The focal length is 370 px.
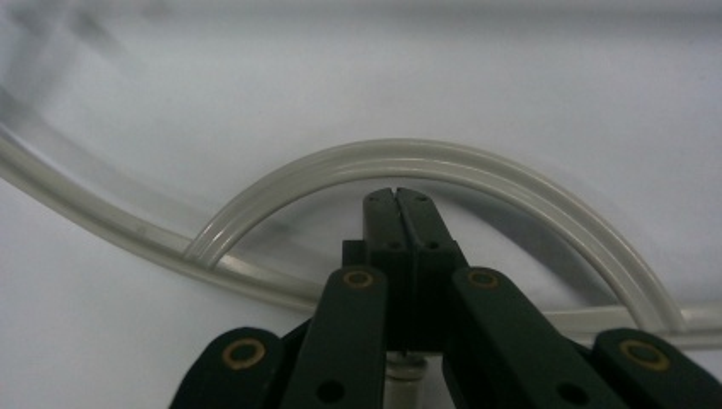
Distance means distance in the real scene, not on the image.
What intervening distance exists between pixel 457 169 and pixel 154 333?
108 millimetres

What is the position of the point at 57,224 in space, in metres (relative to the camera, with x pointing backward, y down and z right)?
(-0.129, 0.007, -0.107)

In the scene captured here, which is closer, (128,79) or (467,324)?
(467,324)

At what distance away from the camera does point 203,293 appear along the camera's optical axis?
0.390ft

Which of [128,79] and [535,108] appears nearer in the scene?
[535,108]

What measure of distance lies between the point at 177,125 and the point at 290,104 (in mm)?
40

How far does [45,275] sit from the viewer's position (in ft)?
0.420

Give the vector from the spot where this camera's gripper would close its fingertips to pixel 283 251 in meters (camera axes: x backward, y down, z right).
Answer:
(-0.004, 0.008, -0.033)

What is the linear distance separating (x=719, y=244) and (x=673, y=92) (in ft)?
0.142

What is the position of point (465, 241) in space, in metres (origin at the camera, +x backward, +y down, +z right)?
(-0.108, 0.011, 0.031)

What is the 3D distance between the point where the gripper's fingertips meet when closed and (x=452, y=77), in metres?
0.049

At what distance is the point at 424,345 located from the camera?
75 millimetres

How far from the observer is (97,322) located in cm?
12.3

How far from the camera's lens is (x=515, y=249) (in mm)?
106

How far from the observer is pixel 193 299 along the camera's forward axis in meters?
0.119

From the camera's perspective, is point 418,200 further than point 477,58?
No

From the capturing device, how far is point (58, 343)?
125 millimetres

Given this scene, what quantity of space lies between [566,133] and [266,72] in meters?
0.095

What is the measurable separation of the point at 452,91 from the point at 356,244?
59mm

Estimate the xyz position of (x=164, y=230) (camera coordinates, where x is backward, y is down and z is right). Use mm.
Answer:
(-122, 9, -65)

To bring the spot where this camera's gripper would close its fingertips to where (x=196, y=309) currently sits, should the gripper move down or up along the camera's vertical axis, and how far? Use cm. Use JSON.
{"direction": "down", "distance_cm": 2.7}

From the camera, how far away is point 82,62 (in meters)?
0.134

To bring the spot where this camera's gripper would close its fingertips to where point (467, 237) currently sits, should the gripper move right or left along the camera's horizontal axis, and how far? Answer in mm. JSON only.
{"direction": "right", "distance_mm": 22}

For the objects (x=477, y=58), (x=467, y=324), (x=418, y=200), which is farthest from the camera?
(x=477, y=58)

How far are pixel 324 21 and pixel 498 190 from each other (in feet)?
0.254

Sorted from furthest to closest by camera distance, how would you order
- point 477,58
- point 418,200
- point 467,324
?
point 477,58, point 418,200, point 467,324

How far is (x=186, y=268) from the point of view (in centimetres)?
11.4
